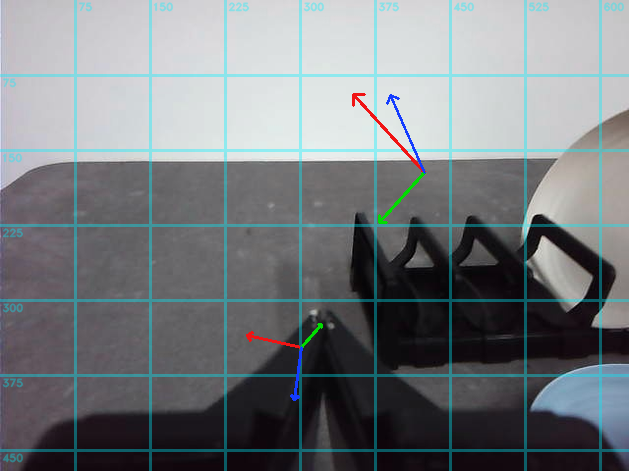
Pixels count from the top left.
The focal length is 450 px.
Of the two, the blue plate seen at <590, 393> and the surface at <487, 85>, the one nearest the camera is the blue plate seen at <590, 393>.
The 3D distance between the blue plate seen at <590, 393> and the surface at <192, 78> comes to sixty-six centimetres.
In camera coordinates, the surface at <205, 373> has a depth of thirty-two centimetres.
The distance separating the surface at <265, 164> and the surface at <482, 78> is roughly forty centimetres.
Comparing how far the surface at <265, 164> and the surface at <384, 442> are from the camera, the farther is the surface at <265, 164>.
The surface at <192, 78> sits seventy-one centimetres from the camera.
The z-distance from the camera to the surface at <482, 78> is seventy-six centimetres.
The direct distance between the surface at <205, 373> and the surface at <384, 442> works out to twenty-nine centimetres.
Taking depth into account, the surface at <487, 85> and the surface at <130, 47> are fifty-eight centimetres apart.
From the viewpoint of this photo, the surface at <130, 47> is sixty-eight centimetres away.
